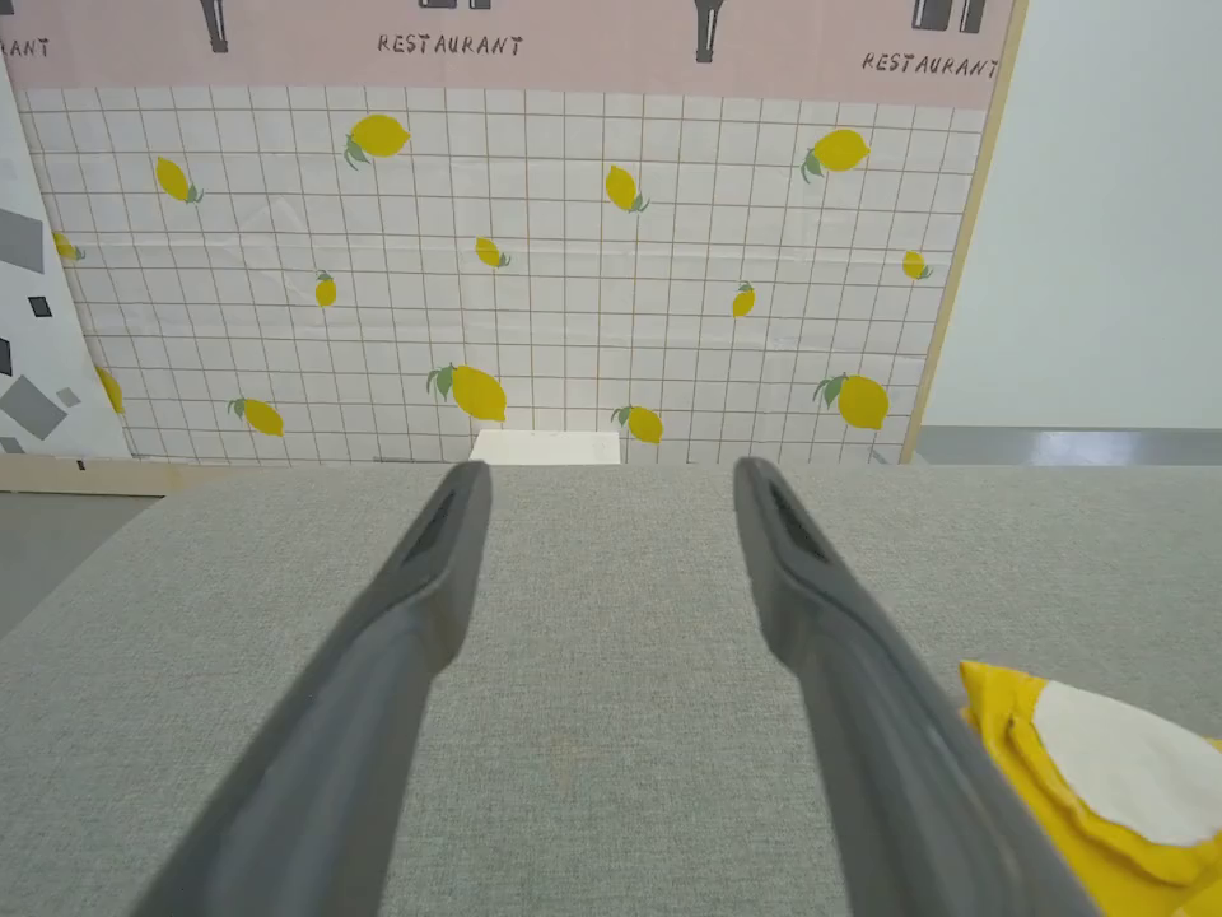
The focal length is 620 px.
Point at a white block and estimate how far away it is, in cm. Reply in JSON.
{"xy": [546, 447], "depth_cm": 92.9}
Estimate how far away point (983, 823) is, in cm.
5.2
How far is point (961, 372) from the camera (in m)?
1.127
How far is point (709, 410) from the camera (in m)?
0.957
